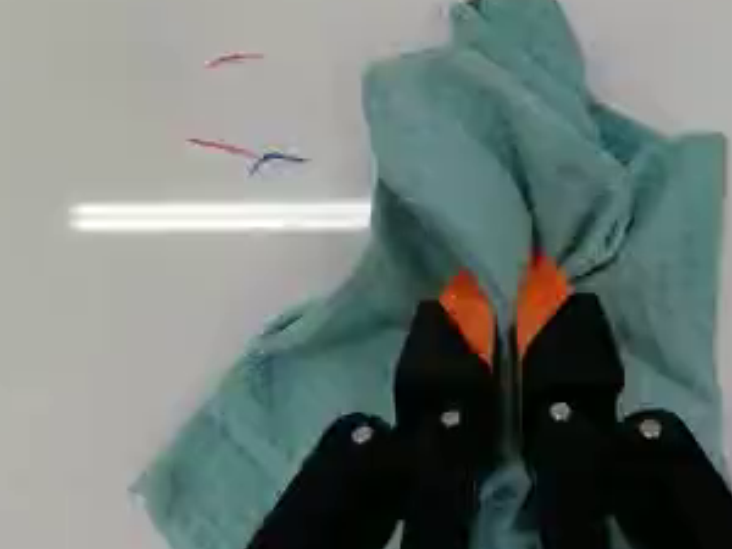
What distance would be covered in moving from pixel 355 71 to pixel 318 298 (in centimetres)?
8.8

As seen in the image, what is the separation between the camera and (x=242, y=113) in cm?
23.5

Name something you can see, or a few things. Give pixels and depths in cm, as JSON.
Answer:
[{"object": "towel", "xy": [516, 147], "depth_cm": 18.5}]

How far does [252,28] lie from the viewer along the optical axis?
9.32 inches

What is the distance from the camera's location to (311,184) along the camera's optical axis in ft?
0.743

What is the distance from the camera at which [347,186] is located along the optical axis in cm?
22.3

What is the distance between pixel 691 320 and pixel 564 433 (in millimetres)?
90

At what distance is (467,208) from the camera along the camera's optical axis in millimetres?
182

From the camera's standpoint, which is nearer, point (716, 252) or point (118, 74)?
point (716, 252)

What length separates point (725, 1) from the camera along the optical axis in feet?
0.634

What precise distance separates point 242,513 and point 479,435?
0.114 m

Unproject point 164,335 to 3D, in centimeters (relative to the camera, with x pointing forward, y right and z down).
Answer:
(23.4, -6.9, 2.0)

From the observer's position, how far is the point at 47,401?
24.1 centimetres

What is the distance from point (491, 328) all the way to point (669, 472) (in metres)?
0.064

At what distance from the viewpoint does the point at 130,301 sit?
0.780 feet

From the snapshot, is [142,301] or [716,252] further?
[142,301]

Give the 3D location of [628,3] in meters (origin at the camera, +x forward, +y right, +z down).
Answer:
(0.202, 0.102, -0.107)

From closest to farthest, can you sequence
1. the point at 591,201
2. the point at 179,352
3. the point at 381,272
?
the point at 591,201 < the point at 381,272 < the point at 179,352
